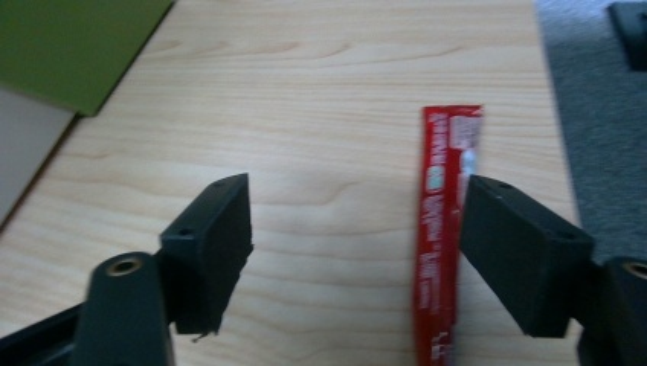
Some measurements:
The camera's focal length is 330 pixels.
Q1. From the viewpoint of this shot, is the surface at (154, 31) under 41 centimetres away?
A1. yep

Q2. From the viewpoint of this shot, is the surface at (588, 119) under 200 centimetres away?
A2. yep

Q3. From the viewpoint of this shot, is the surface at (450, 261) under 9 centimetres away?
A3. nope

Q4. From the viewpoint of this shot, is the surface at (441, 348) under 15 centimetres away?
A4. yep

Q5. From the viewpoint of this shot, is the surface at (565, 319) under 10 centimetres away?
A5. yep

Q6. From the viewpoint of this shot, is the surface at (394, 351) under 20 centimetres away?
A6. yep

